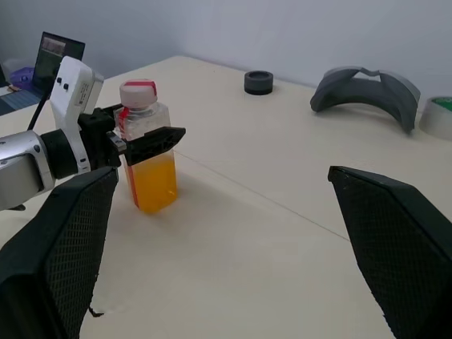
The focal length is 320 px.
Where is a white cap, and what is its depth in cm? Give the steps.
Location: (137, 92)
Edge pixels: (120, 95), (155, 91)
Apparent size = sqrt((155 - 120)^2 + (95 - 91)^2) = 35 px
True size ≈ 3.6 cm
Distance = focal length * true size / apparent size = 320 * 3.6 / 35 = 32.9 cm
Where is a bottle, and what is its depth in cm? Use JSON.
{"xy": [151, 178], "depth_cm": 37.0}
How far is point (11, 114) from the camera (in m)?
0.689
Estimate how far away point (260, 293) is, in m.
0.304
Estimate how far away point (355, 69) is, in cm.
54.1
